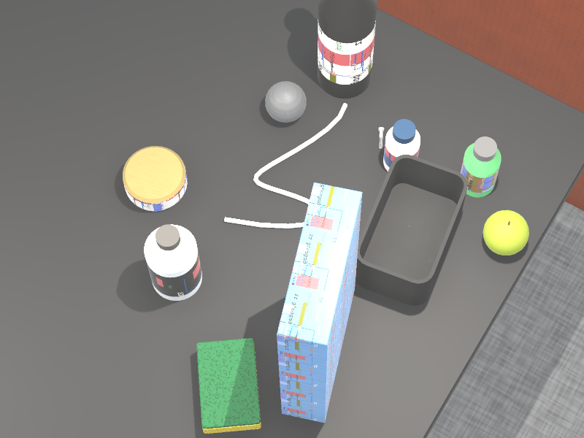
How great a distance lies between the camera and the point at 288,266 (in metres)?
1.909

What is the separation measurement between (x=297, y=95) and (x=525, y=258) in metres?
0.376

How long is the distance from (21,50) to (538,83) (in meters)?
0.858

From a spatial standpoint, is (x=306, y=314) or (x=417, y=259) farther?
(x=417, y=259)

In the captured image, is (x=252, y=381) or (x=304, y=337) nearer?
(x=304, y=337)

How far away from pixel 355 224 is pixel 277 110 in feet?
1.251

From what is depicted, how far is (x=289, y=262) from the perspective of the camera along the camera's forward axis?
1912mm

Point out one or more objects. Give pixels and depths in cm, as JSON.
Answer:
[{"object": "sponge", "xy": [228, 385], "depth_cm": 181.3}, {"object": "ball", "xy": [285, 101], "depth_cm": 194.9}]

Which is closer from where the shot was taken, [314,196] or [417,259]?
[314,196]

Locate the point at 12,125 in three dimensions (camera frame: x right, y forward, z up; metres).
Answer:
(-0.389, 1.999, 0.130)

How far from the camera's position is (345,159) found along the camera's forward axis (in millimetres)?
1972

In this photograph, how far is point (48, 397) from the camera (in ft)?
6.037

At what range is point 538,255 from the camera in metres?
2.623

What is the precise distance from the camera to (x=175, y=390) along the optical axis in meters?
1.842

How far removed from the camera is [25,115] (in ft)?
6.579

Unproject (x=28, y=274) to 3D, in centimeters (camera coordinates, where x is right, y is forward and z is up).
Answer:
(-34.9, 190.9, -7.4)

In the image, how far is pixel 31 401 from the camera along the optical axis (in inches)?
72.38

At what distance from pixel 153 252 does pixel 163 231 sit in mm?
36
